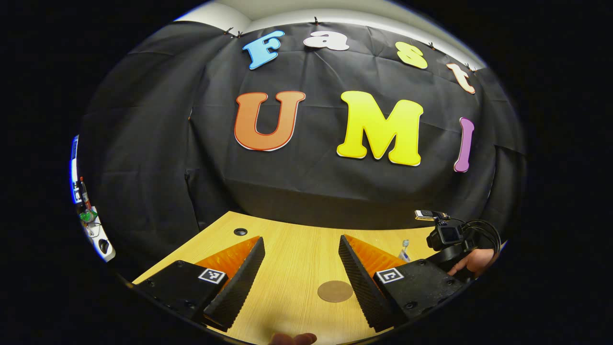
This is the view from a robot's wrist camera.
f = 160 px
distance the spot at (391, 184) and the spot at (250, 155)
(Unit: inches) Digits only. -> 22.1
The spot at (264, 167) is how far from the spot at (329, 198) (inches)? Digits only. -> 11.0
Work out how far the spot at (264, 167) is from the camera's viewpoint. (Unit: inches) Digits only. -> 22.2
Tell me the distance from the camera to the spot at (391, 184). (Unit: inches) Digits only. -> 20.9
I want to know how far the spot at (250, 155) is from the camera. (Unit: inches) Digits only. -> 22.0
